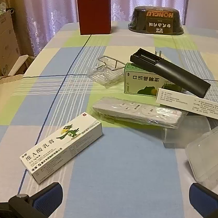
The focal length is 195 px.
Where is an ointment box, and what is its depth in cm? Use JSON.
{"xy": [62, 148], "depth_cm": 25.1}
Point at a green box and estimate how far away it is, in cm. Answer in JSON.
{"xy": [144, 83], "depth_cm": 35.6}
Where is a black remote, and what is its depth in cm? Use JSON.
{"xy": [170, 74], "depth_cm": 31.9}
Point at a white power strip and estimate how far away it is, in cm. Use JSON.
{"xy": [138, 111], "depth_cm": 29.3}
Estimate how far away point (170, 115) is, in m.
0.278
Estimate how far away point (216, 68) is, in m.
0.469
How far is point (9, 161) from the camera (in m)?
0.264
